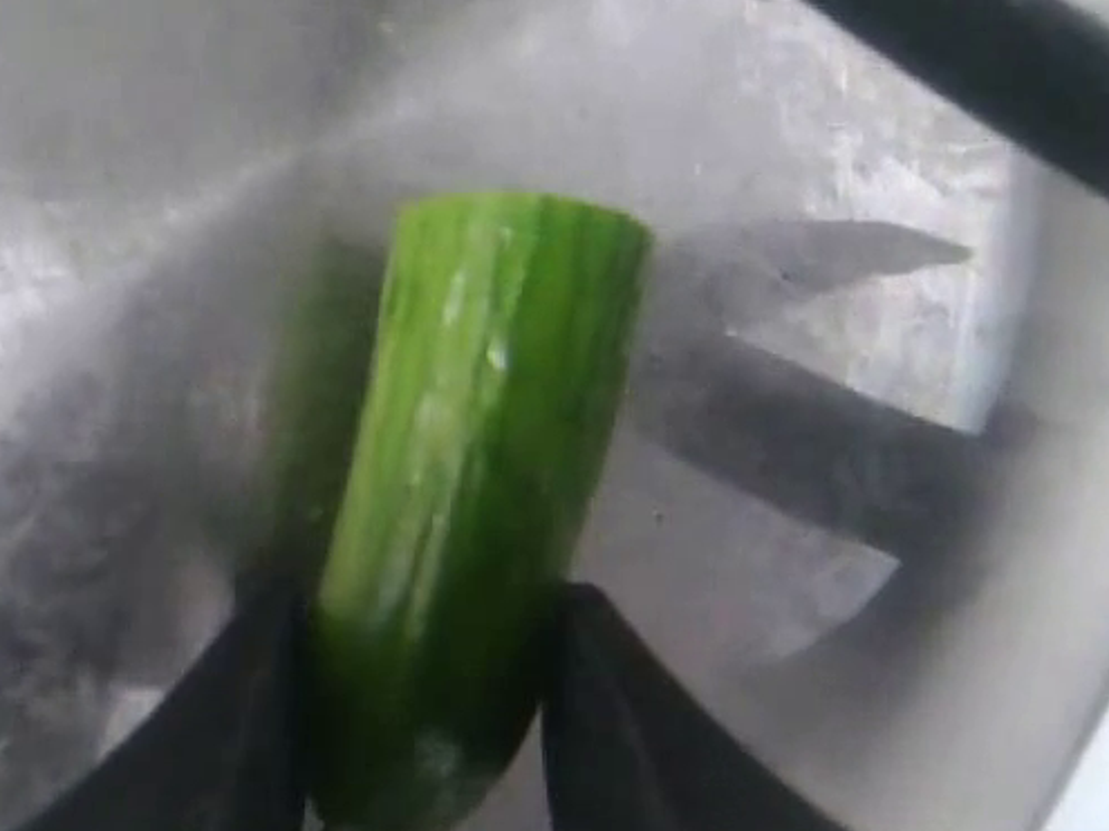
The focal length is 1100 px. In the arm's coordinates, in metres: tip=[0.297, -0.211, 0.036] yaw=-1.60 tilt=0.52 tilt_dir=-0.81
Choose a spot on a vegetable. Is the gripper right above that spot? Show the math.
Vegetable: pixel (471, 516)
Spot straight below the gripper: (425, 670)
Gap right in the picture ≈ -0.005 m (as if seen from straight overhead; perspective puts the point's pixel right of the landing spot)
Gap up in the picture ≈ 0.019 m
Picture right, in the arm's axes = (cos(yaw), sin(yaw)) = (cos(-1.60), sin(-1.60)) = (-0.029, -1.000)
Picture up, in the arm's axes = (-sin(yaw), cos(yaw)) = (1.000, -0.029)
Move = gap right × picture right + gap up × picture up = -0.005 × (-0.029, -1.000) + 0.019 × (1.000, -0.029) = (0.019, 0.004) m
Goal = tip + move = (0.297, -0.211) + (0.019, 0.004) = (0.316, -0.207) m
Distance to move = √(0.019² + 0.004²) = 0.019 m
Lined up (within 0.02 m)? 0.019 < 0.02, so yes
